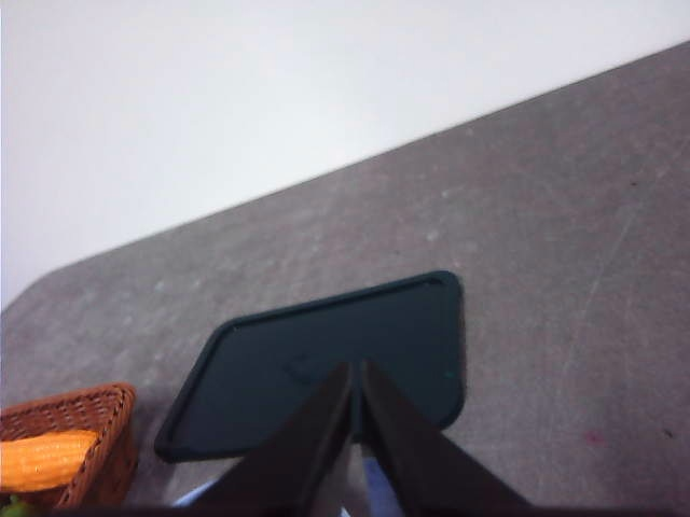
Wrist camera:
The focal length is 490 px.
<question>How do the spot at pixel 644,401 and the spot at pixel 119,391 compare, which is closer to the camera?
a. the spot at pixel 644,401
b. the spot at pixel 119,391</question>
<answer>a</answer>
<question>Judge whether the spot at pixel 608,321 lies more than 8 inches away from the camera.
a. No
b. Yes</question>
<answer>b</answer>
<question>How distant is the spot at pixel 82,101 from the spot at pixel 608,321?
a. 62.9 inches
b. 7.7 inches
c. 31.2 inches
d. 15.4 inches</question>
<answer>c</answer>
<question>Give an estimate of the distance between the spot at pixel 119,391 and the spot at pixel 437,304.
a. 10.6 inches
b. 7.0 inches</question>
<answer>a</answer>
<question>what is distance of the spot at pixel 519,450 to the camera
a. 11.3 inches
b. 16.4 inches</question>
<answer>a</answer>
<question>For this image, determine the depth of the spot at pixel 271,63.
a. 14.1 inches
b. 53.8 inches
c. 7.2 inches
d. 27.6 inches</question>
<answer>d</answer>
